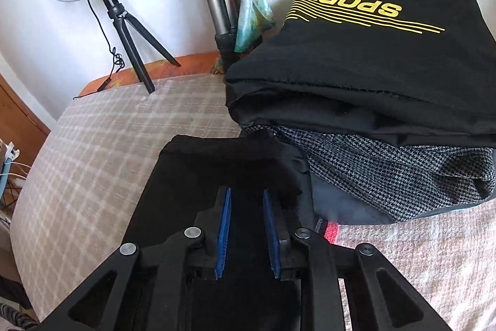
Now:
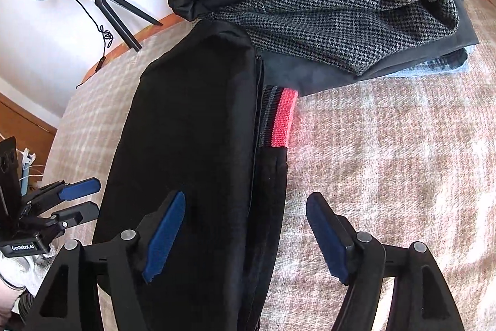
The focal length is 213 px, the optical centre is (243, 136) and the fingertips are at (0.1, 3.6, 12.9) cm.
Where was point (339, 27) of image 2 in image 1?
[397, 181]
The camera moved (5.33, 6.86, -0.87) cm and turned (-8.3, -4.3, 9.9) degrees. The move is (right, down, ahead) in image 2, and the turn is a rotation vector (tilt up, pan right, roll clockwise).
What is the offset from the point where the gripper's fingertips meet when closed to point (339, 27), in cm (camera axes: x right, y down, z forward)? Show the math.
Same point in image 1: (397, 181)
Lens distortion: too large to triangulate
Depth ≈ 12.0 cm
Right of the camera ≈ 6.5 cm
Down from the camera ≈ -7.4 cm
Offset = (right, down, depth) - fingertips = (6.5, -7.4, 12.0) - (0.1, 3.6, 12.9) = (6.4, -11.0, -0.9) cm
Between the fingers? no
